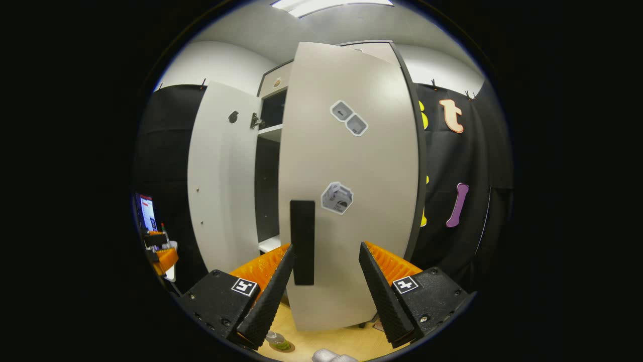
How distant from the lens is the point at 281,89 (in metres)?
0.373

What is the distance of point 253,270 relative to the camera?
9.3 centimetres

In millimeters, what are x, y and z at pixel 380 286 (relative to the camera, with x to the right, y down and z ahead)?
(40, 72, 78)

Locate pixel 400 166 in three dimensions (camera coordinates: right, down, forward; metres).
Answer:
(0.141, -0.055, 0.244)

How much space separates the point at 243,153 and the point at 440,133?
1.013 m

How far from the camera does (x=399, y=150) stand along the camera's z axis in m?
0.240

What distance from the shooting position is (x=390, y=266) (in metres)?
0.096

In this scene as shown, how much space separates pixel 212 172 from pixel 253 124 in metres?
0.224

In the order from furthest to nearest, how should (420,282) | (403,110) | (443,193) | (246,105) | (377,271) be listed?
(443,193) → (246,105) → (403,110) → (377,271) → (420,282)

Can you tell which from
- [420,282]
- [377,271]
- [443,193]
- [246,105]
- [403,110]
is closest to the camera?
[420,282]

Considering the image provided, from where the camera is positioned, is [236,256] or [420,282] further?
[236,256]

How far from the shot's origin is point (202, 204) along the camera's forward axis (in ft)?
0.958

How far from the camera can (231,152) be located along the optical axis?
36.0 cm

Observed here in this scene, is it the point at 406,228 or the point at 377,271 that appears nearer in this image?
the point at 377,271

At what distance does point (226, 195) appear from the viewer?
36.4cm

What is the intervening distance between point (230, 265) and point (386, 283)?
0.487 meters

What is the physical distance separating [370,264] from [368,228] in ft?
0.500

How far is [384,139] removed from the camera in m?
0.234

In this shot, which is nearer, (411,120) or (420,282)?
(420,282)

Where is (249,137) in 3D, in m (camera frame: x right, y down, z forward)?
(-0.229, -0.201, 0.408)

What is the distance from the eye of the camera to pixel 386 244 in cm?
26.3

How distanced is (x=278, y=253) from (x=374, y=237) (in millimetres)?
191

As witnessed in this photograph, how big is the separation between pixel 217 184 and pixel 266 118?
318 mm
